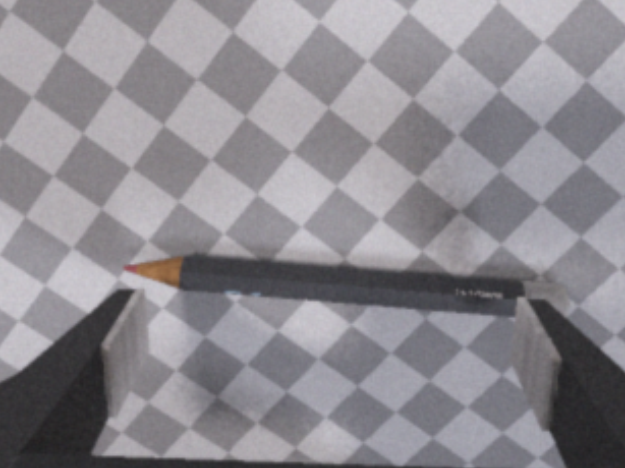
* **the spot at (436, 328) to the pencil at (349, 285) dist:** 2.8 cm
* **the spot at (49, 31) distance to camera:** 13.0 cm
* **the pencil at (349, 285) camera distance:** 14.4 cm
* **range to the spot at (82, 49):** 13.1 cm
